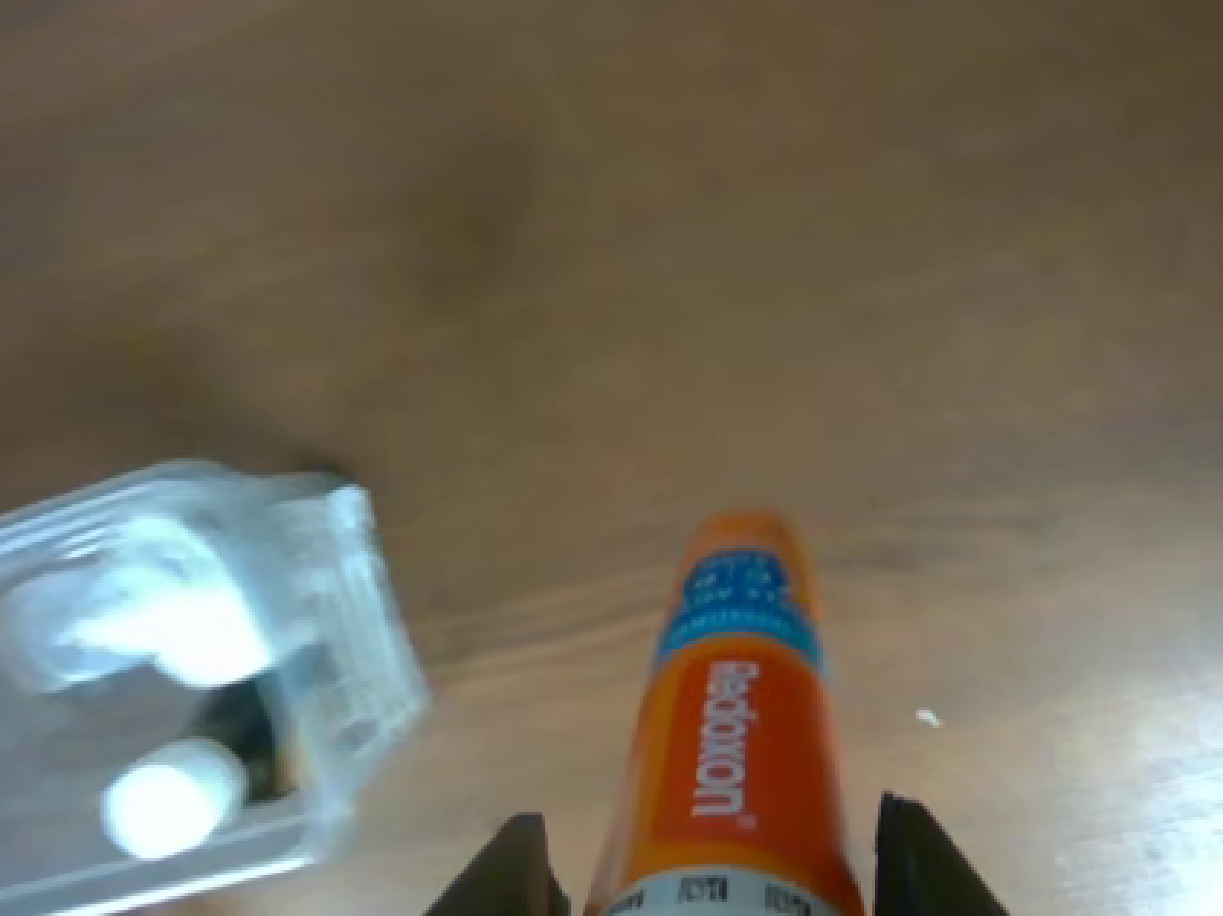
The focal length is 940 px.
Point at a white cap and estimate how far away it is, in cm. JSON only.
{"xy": [178, 792], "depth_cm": 28.1}
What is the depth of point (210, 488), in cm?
28.5
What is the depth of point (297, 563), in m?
0.314
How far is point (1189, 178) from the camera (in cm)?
31.5
